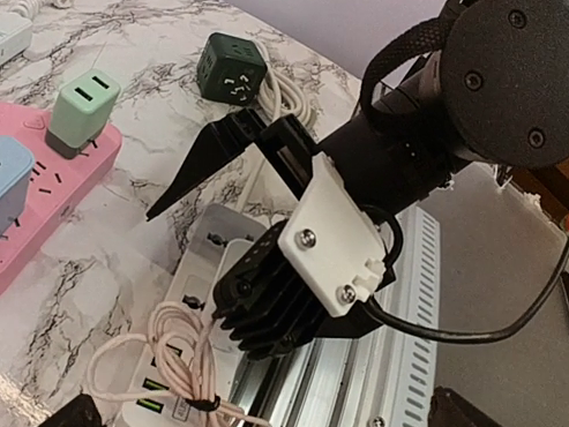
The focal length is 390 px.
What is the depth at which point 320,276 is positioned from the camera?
127mm

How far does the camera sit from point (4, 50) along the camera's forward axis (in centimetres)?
27.6

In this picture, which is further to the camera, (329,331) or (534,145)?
(329,331)

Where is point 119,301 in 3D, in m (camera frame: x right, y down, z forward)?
(-0.099, 0.053, 0.216)

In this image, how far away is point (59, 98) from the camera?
0.639 ft

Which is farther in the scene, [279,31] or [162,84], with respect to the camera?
[279,31]

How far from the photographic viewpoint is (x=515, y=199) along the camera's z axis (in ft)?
2.18

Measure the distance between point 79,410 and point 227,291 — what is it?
0.197ft

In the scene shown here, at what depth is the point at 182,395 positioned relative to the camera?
13.9cm

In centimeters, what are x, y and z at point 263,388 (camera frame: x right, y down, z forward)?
(-1.2, 10.8, 22.4)

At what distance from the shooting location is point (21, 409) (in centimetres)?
14.8

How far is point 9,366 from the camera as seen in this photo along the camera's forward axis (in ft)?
0.52

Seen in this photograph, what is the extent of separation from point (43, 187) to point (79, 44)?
0.25 m

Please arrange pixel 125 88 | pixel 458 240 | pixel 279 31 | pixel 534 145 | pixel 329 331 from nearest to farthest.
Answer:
pixel 534 145, pixel 329 331, pixel 125 88, pixel 458 240, pixel 279 31

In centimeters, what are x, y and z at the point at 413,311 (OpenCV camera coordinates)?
(11.6, 8.6, 32.9)

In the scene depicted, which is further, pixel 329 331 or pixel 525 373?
pixel 525 373

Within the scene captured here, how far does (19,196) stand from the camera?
0.547 ft

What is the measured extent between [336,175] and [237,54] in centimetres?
26.1

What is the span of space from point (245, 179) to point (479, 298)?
0.29 metres

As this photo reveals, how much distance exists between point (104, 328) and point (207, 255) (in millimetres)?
76

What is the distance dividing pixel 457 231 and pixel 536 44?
392 mm

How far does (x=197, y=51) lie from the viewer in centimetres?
46.0

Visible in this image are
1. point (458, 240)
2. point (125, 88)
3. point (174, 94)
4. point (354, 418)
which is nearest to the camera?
point (354, 418)
